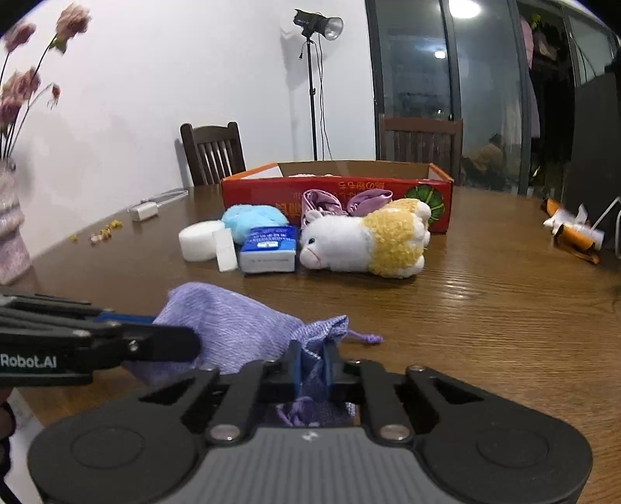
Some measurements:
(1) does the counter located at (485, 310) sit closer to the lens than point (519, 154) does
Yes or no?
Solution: Yes
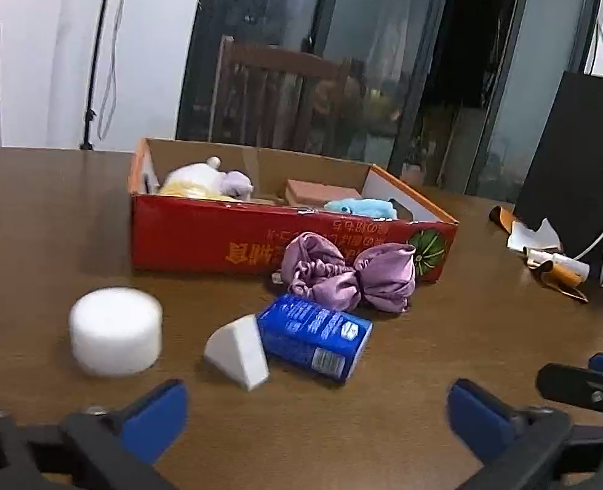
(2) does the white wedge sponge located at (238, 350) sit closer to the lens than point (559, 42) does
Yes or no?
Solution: Yes
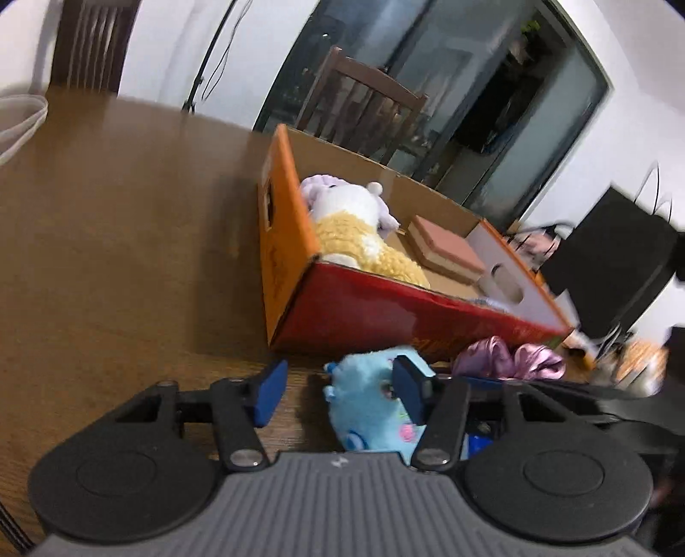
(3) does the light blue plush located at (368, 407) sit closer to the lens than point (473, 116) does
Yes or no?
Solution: Yes
